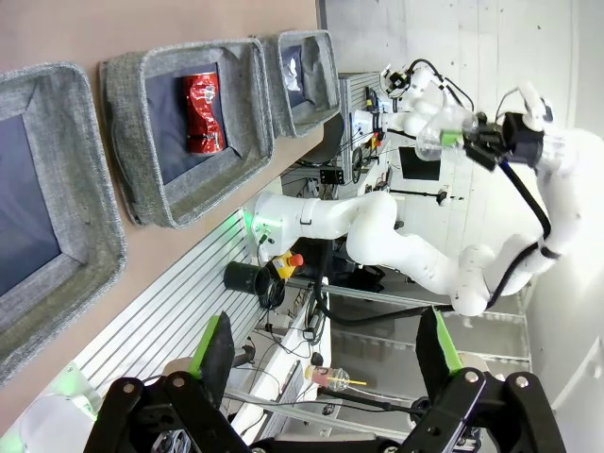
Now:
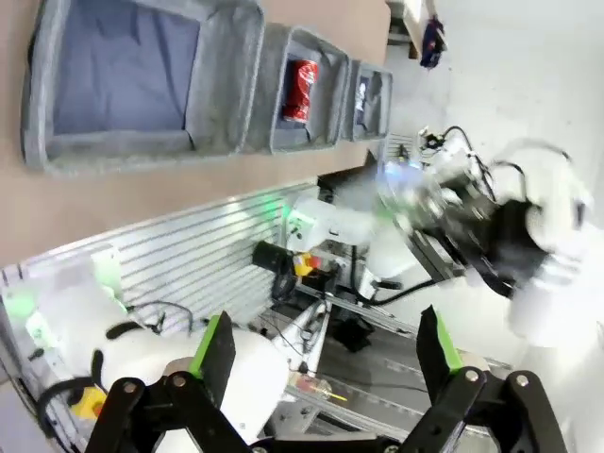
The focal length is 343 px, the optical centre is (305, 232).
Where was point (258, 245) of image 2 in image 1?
[227, 269]
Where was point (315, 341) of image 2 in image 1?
[321, 328]
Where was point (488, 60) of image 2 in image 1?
out of view
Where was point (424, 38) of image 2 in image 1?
out of view
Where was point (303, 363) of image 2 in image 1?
[315, 355]
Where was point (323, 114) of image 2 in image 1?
[247, 120]
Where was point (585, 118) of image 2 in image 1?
[555, 19]
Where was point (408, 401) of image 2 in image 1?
hidden
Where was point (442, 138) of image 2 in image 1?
[407, 75]
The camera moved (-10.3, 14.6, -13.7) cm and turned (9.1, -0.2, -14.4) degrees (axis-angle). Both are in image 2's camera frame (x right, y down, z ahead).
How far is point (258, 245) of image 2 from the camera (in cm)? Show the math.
In image 1: (227, 269)
Lens distortion: small
Corrected for the turn = (227, 269) rotated by (-9.1, 0.2, 14.4) degrees = (212, 304)
Disparity in y = 304 - 245 = 59 px
Pixels from centre = 304 - 232 = 72 px
Depth = (focal length × move down - pixels from centre × move ahead) / disparity = (343 × 14.6 - 72 × (-13.7)) / 59 = (5007.8 - (-986.4)) / 59 = 5994.2 / 59 = 101.6 cm
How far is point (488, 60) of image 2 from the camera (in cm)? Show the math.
In image 1: out of view, so can't triangulate
Depth ≈ 284.6 cm
